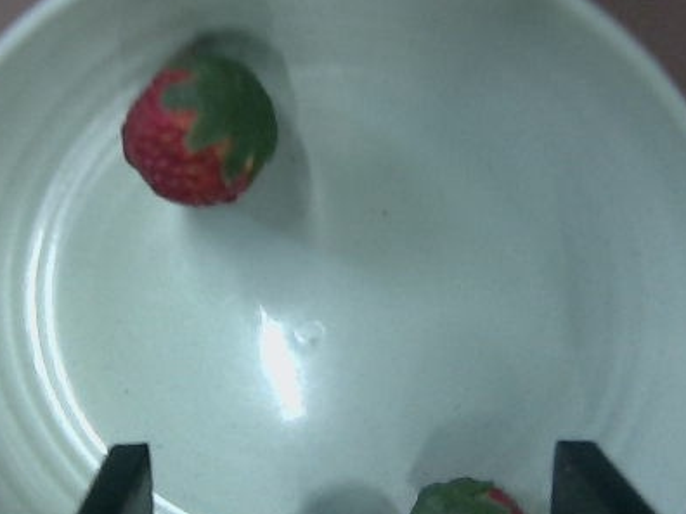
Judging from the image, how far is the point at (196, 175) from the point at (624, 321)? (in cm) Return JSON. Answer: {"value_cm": 10.9}
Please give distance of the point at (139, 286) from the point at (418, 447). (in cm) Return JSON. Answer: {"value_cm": 8.6}
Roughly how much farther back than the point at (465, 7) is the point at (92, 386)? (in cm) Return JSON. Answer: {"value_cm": 4.5}
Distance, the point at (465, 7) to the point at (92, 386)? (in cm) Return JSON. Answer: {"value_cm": 13.2}
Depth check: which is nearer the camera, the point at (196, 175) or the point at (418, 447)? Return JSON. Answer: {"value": "point at (196, 175)"}
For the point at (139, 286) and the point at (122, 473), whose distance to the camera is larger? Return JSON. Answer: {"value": "point at (139, 286)"}
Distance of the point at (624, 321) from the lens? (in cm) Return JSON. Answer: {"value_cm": 19.9}
